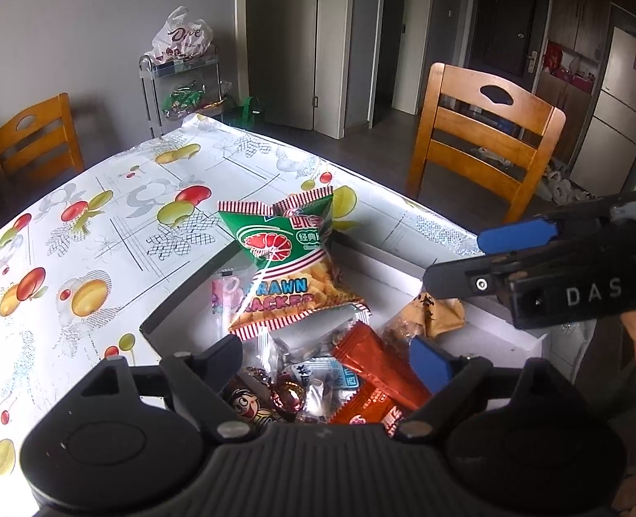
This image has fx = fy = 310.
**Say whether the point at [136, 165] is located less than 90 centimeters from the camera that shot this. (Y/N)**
Y

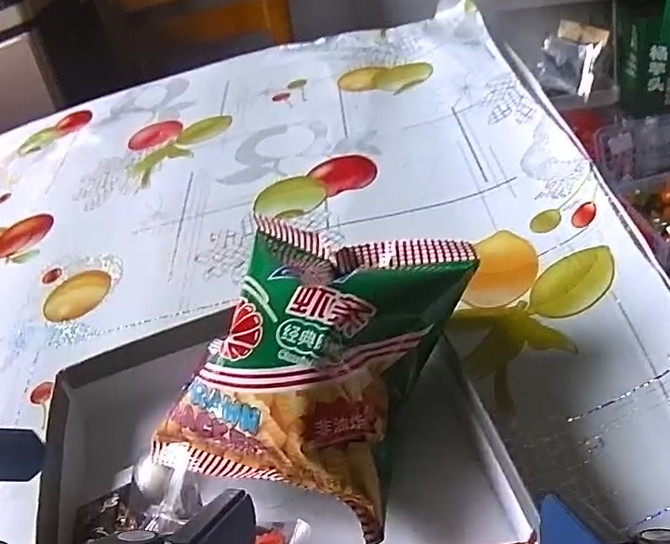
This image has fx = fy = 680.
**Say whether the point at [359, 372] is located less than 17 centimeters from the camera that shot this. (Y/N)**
N

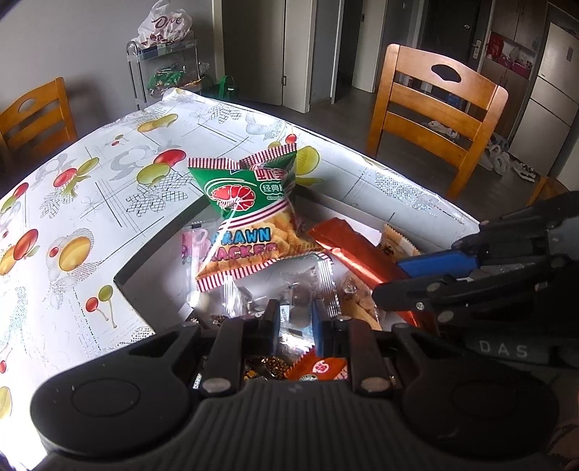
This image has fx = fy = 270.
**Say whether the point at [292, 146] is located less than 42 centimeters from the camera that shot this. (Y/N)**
Y

